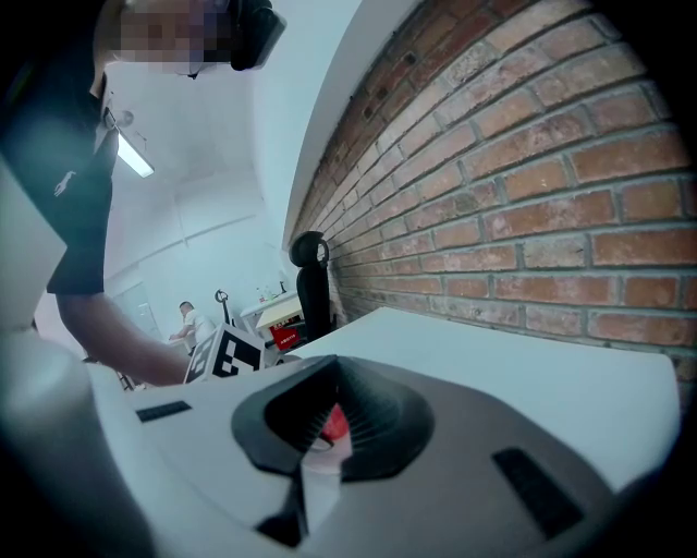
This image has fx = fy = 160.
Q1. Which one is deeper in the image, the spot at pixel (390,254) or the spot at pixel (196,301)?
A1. the spot at pixel (196,301)

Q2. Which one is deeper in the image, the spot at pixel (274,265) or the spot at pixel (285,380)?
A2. the spot at pixel (274,265)

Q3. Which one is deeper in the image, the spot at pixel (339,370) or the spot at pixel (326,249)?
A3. the spot at pixel (326,249)

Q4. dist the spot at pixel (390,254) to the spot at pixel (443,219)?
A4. approx. 0.219 metres

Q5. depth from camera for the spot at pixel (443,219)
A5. approx. 0.317 metres

